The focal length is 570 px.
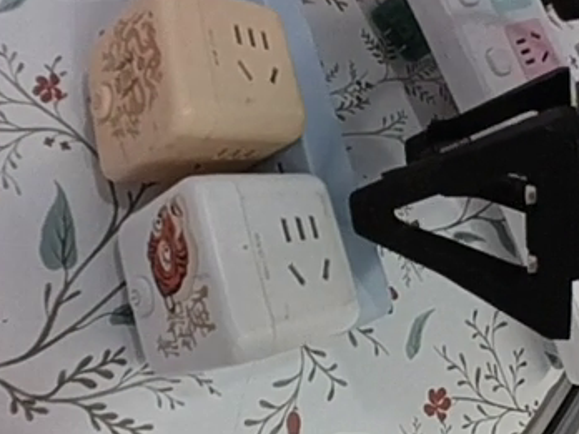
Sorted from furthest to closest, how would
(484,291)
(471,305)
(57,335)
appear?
(471,305)
(57,335)
(484,291)

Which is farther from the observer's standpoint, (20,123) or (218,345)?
(20,123)

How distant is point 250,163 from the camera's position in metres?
0.201

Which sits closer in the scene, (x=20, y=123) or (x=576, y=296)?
(x=20, y=123)

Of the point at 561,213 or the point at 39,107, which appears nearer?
the point at 561,213

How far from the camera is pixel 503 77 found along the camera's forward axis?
280 mm

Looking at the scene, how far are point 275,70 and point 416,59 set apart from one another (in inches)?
6.75

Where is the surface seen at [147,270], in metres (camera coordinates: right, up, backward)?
(-0.045, -0.017, -0.176)

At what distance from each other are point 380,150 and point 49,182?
0.171 meters

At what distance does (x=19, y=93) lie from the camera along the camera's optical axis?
20.1cm

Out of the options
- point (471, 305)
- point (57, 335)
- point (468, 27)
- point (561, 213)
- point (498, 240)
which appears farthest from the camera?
point (498, 240)

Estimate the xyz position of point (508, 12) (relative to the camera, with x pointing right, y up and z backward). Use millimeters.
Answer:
(122, 118, -291)

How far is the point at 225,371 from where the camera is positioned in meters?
0.217

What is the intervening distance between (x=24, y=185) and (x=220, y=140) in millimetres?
79

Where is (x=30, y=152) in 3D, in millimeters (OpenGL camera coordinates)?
(-97, 24, -198)

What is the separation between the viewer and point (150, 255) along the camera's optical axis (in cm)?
17.4

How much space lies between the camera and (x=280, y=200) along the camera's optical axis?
0.179 meters

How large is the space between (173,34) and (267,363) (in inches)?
5.23

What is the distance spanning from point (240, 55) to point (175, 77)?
0.090 ft

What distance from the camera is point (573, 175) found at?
0.442 ft

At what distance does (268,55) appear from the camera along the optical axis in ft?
0.634

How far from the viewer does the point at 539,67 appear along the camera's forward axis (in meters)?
0.292

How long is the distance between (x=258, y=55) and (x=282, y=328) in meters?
0.092
